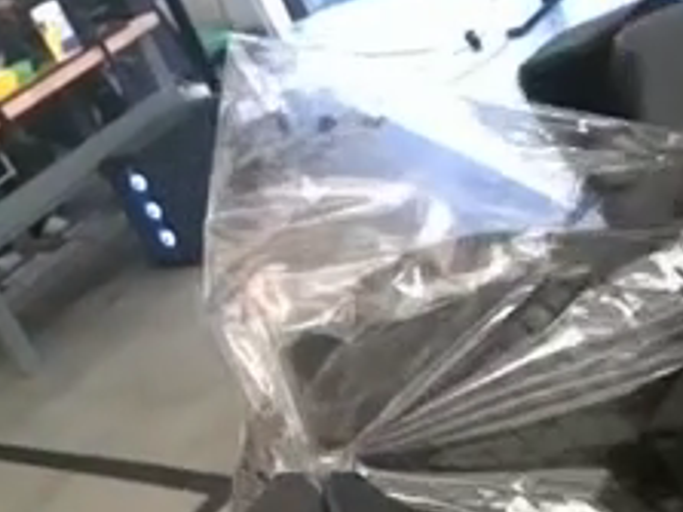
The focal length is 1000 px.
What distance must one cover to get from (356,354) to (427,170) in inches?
1.20

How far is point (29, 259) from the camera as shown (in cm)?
390.1

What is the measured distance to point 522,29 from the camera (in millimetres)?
4431

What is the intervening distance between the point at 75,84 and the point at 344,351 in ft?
12.547

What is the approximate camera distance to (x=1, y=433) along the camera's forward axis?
3.119 meters

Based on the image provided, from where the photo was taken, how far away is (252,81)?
15.0 cm

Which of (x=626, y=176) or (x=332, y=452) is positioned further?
(x=626, y=176)

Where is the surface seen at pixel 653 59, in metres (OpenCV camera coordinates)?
(0.049, -0.031, 0.168)

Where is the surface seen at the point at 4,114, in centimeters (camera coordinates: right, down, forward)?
(-118.6, -49.3, 342.3)

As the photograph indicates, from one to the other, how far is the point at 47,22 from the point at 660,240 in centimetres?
384.2

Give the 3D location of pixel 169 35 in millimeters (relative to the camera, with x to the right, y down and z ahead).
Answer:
(-716, -899, 4111)

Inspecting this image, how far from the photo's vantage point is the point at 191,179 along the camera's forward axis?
3815 mm

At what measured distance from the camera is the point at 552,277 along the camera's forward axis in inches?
4.80

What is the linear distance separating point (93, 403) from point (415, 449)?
121.38 inches

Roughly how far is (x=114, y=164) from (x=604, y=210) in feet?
12.096

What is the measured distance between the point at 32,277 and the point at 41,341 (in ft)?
0.986

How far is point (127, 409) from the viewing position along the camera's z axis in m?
2.924

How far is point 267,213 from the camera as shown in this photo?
5.36 inches

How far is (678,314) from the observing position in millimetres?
121
